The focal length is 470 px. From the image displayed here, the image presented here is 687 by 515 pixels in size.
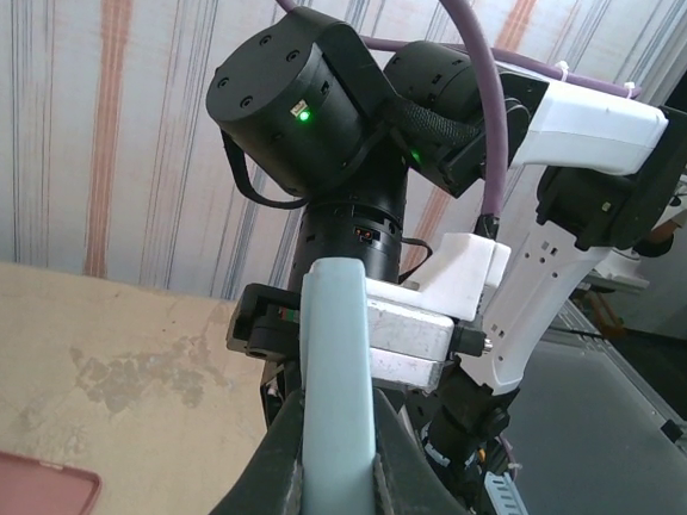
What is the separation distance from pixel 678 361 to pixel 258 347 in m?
3.397

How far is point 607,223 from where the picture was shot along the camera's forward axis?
411 millimetres

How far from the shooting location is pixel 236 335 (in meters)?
0.200

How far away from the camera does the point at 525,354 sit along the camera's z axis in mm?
521

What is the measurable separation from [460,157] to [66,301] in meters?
0.606

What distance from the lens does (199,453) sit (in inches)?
19.77

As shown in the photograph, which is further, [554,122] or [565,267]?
[565,267]

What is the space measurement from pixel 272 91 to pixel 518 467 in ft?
2.050

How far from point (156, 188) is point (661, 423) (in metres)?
0.947

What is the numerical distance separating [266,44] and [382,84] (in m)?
0.055

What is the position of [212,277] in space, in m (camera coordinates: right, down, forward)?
(-0.225, 0.034, 0.795)

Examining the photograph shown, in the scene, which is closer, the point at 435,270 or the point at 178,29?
the point at 435,270

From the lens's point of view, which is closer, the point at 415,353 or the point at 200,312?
the point at 415,353

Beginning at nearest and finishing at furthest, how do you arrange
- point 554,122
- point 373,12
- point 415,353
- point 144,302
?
1. point 415,353
2. point 554,122
3. point 373,12
4. point 144,302

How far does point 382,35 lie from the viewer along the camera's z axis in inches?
25.31

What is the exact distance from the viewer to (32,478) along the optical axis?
0.422 meters

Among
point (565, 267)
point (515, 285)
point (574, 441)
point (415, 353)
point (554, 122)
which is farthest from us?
point (574, 441)

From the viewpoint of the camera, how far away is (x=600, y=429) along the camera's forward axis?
771 millimetres

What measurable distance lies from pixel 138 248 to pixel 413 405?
49.4cm

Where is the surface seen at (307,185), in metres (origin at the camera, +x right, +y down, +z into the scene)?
(-0.017, -0.034, 0.220)

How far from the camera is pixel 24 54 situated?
582 mm

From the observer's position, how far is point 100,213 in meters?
0.707

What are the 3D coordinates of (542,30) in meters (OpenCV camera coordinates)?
(0.288, -0.330, 0.674)
